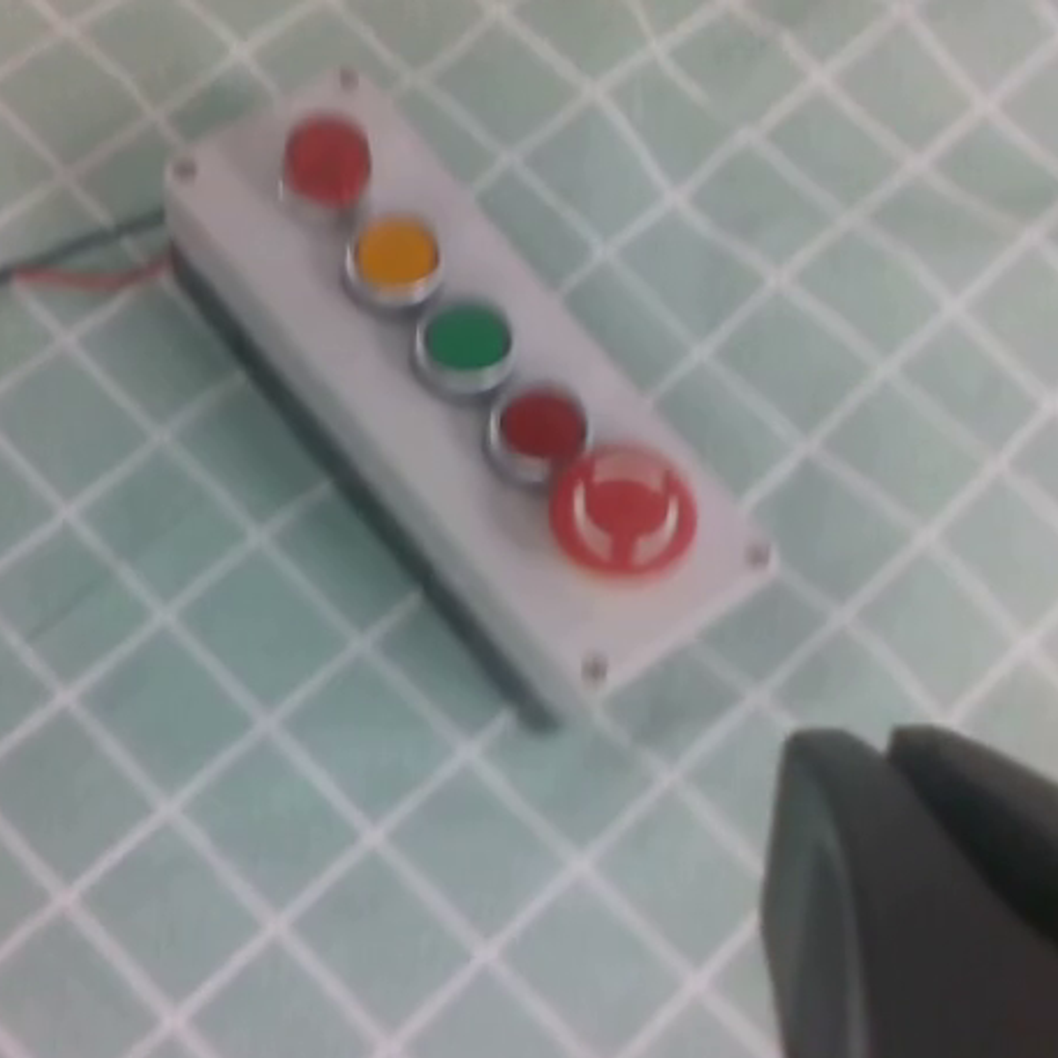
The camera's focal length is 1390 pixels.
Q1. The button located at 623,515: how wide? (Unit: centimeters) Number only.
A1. 3.8

